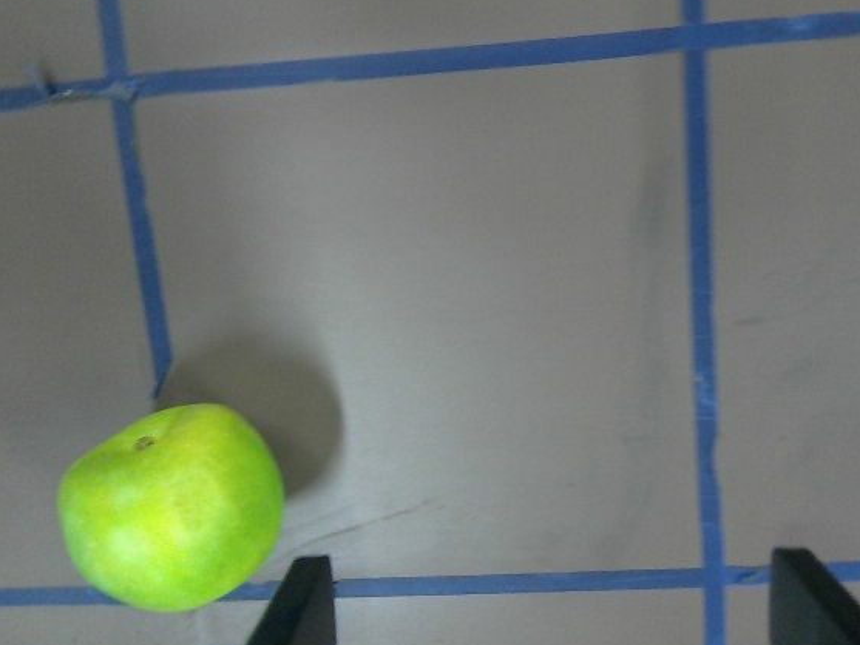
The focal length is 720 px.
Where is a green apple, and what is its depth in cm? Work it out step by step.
Location: (170, 509)
Opposite edges: (125, 430), (223, 593)
Span in the image = √((223 - 125)² + (593 - 430)²) = 190 px
Actual span ≈ 7.6 cm
Distance = focal length × actual span / span in the image = 720 × 7.6 / 190 = 28.8 cm
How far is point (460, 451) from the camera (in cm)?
32.5
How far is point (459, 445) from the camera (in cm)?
32.5
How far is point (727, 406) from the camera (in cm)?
31.4
